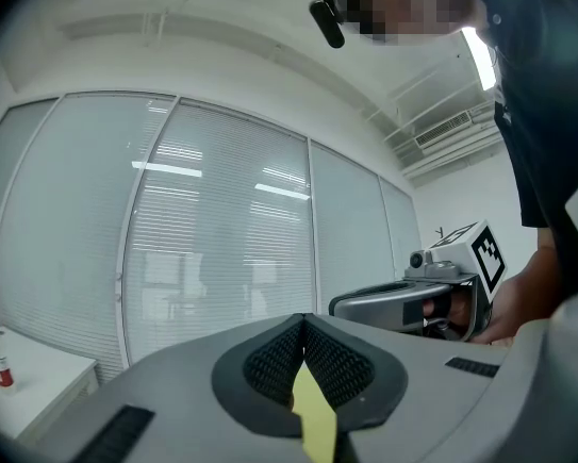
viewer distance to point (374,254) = 4.5 feet
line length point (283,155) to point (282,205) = 1.4 feet
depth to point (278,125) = 3.9 feet
